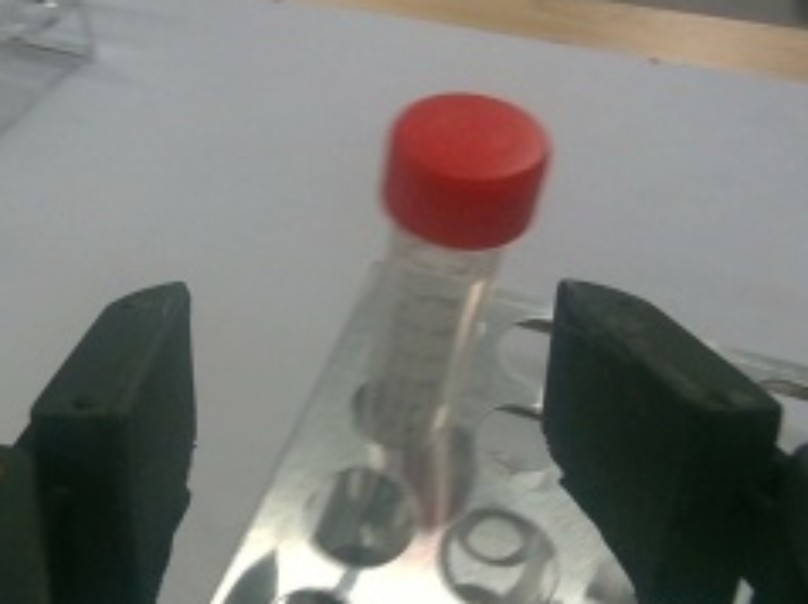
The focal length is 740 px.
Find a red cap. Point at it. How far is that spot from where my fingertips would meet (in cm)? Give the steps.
Where the fingertips would meet: at (376, 388), depth ≈ 11.2 cm
Red cap: at (466, 140), depth ≈ 9.3 cm
Ahead = object depth − fingertip depth = 9.3 − 11.2 = -1.9 cm
Right of the fingertips ≈ 1.0 cm
Down from the fingertips ≈ -3.2 cm
Straight-line distance = √(ahead² + right² + down²) = √((-1.9)² + 1.0² + (-3.2)²) = 3.9 cm
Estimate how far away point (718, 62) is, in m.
0.397
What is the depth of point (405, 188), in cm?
9.5
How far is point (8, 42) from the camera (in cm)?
32.9
